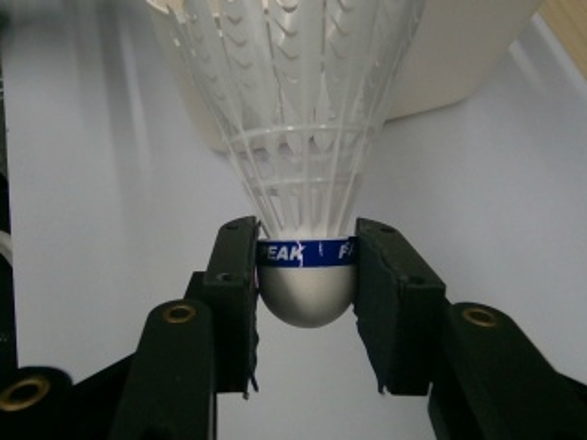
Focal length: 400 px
The camera's distance to the shuttlecock located at (305, 138) comes out to 82 mm.
When the point at (430, 294) and the point at (6, 72) are compared by distance to the camera, the closer is the point at (430, 294).
Judging by eye, the point at (443, 105) is 341 mm from the camera.
The distance between the lens and the point at (309, 226) is 89 mm.
Straight-line distance, the shuttlecock located at (305, 138) to the point at (323, 26): 21 mm.
Of the point at (323, 26) and the point at (76, 160), the one farther from the camera is the point at (76, 160).
Between the point at (76, 160) and the point at (6, 72), the distance is 123 mm.
